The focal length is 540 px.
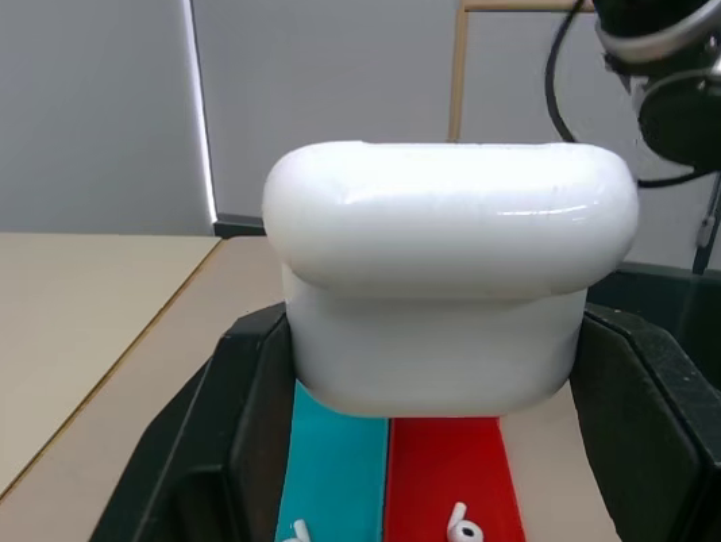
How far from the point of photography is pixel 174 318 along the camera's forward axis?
0.531 m

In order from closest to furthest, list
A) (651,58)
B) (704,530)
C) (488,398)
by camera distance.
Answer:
(704,530) → (488,398) → (651,58)

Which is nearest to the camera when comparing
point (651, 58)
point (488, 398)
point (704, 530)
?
point (704, 530)

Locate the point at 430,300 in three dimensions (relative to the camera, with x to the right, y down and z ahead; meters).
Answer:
(0.011, 0.005, 0.080)

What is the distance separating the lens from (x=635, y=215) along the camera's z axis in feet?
0.239

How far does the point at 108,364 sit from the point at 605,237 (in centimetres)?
46.5

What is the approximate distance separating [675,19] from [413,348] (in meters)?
0.256

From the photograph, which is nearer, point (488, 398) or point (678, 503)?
point (678, 503)

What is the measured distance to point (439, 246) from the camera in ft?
0.230

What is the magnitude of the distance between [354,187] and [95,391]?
1.389 feet

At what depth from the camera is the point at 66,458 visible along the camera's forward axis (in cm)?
35.3

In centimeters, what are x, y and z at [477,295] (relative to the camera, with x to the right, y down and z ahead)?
(1.7, 0.4, 7.5)

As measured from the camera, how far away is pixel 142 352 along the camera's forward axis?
1.564 ft

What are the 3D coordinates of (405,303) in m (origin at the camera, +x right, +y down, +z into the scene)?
(0.007, 0.005, 0.081)

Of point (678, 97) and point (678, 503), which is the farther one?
point (678, 97)

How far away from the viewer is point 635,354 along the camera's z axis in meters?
0.073

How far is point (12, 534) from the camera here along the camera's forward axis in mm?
298

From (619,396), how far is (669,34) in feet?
0.822

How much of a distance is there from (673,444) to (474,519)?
247 mm

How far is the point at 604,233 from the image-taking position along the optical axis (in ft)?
0.229

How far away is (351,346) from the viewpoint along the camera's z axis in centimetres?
8.6

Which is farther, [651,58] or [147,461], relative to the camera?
[651,58]
